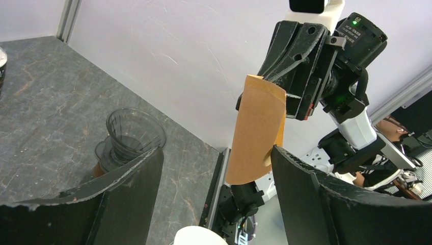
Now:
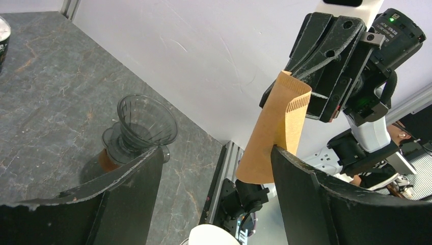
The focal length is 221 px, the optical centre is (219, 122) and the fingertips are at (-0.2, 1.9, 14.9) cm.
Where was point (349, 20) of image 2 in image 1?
[313, 26]
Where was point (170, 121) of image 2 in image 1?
[159, 131]
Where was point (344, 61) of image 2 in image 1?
[312, 63]
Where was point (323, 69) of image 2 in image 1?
[295, 72]
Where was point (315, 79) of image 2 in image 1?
[287, 81]
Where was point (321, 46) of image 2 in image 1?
[290, 50]
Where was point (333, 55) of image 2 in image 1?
[300, 58]
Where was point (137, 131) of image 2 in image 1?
[128, 143]
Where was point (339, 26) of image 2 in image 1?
[304, 32]
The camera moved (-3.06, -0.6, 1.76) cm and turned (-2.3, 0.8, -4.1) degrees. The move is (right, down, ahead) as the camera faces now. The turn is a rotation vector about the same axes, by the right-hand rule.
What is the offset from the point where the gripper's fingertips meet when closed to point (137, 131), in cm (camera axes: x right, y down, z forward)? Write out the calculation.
Match in image 1: (128, 143)
Lens distortion: small, but the shift is too small to rely on once the turn is undone
Depth ≈ 35.9 cm
Right of the camera = (x − centre x) × depth ÷ focal length = (137 − 219) × 35.9 ÷ 221 = -13.3 cm
Down from the camera = (y − centre y) × depth ÷ focal length = (131 − 122) × 35.9 ÷ 221 = 1.5 cm
Offset = (right, down, depth) − fingertips = (-13.3, 1.5, 35.9) − (-0.2, 1.9, 14.9) = (-13.1, -0.4, 21.0) cm
If I closed now, would that point be between the fingertips? no
